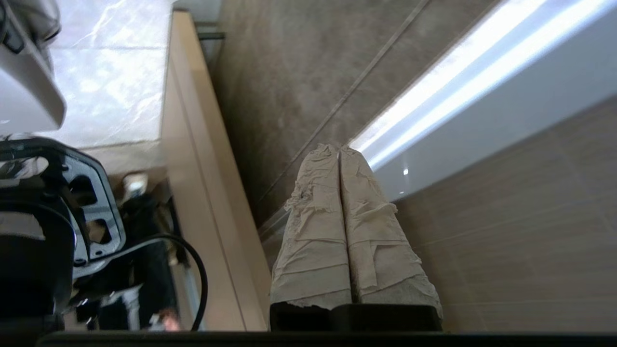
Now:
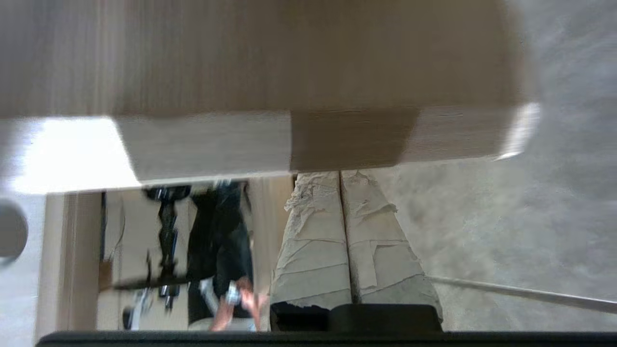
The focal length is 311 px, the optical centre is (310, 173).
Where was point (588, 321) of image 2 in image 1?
[391, 51]
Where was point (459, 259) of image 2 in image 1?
[344, 81]
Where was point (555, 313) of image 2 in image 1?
[382, 61]
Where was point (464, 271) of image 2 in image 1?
[348, 84]
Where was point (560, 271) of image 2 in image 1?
[379, 39]
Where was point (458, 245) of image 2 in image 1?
[342, 74]
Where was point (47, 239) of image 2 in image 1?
out of view
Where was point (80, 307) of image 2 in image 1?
out of view
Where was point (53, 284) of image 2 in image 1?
out of view
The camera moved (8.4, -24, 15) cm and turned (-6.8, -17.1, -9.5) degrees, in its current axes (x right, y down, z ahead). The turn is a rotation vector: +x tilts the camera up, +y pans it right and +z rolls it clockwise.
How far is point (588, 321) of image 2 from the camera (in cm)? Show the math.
In image 1: (391, 51)
Lens distortion: small
With the camera's turn undone = (391, 51) rotated by (6.8, 17.1, 9.5) degrees = (539, 10)
Parallax in y = 10 − 321 = -311 px
Pixels from centre = 10 − 173 = -163 px
Depth = (focal length × move down − pixels from centre × move ahead) / parallax = (311 × (-24) − (-163) × 15) / (-311) = (-7464 − (-2445)) / (-311) = -5019 / (-311) = 16.1 cm
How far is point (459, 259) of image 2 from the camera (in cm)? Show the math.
In image 1: (344, 81)
Lens distortion: small
With the camera's turn undone = (344, 81) rotated by (6.8, 17.1, 9.5) degrees = (469, 45)
Parallax in y = 45 − 259 = -214 px
Pixels from centre = 45 − 173 = -128 px
Depth = (focal length × move down − pixels from centre × move ahead) / parallax = (311 × (-24) − (-128) × 15) / (-214) = (-7464 − (-1920)) / (-214) = -5544 / (-214) = 25.9 cm
